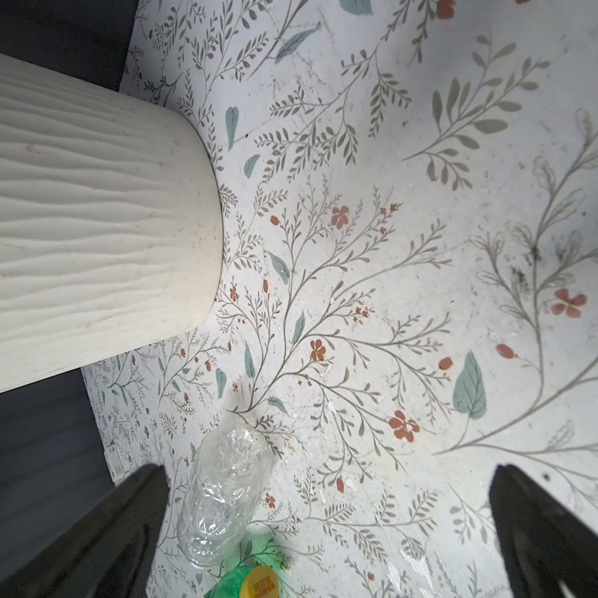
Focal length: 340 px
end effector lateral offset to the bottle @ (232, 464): left: 3.0 in
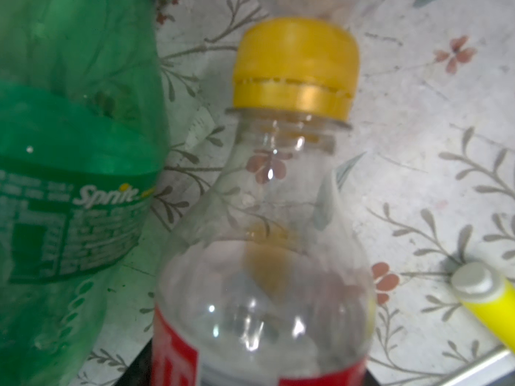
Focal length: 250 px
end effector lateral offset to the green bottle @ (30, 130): left: 1.7 in
